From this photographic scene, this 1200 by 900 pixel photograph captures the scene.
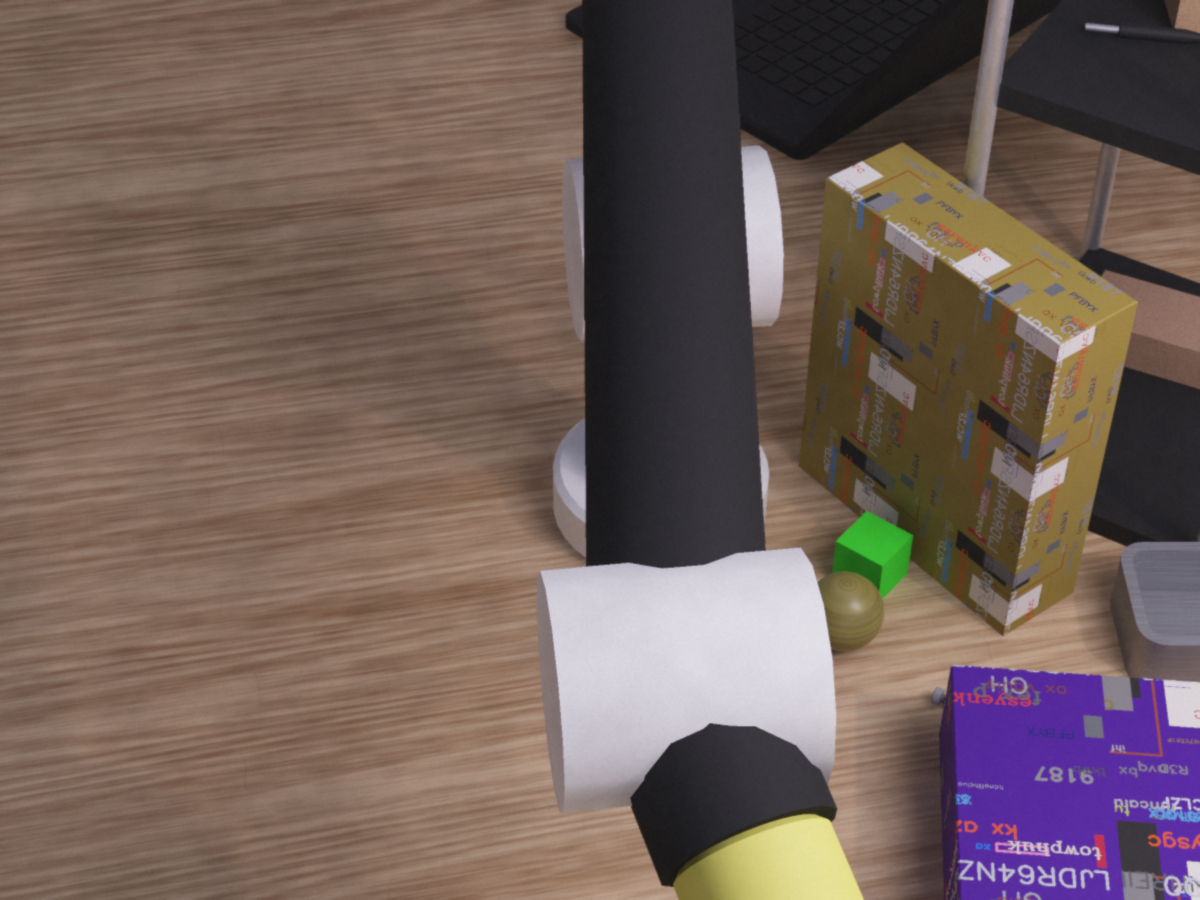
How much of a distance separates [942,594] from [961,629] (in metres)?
0.027

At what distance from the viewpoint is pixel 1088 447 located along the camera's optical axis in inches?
45.41

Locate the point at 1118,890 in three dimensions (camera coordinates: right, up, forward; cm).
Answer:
(23.9, -20.3, 102.7)

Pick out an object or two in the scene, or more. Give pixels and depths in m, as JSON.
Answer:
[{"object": "cube", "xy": [874, 552], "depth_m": 1.221}]

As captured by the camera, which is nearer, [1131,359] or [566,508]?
[566,508]

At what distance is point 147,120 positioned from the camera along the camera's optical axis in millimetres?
1570

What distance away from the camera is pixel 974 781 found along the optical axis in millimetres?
1073

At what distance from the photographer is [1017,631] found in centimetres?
122.0

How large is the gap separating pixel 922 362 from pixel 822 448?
0.423 feet

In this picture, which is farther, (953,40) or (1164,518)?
(953,40)

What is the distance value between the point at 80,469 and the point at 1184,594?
637 mm

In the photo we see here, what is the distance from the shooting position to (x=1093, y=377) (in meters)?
1.114

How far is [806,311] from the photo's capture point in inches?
55.93

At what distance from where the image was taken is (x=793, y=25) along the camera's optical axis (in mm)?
1644

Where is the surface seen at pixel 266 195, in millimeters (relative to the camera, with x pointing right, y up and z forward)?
(-225, 172, 1506)

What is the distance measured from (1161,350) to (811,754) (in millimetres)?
602

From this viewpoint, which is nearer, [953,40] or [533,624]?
[533,624]

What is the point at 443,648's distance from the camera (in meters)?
1.207
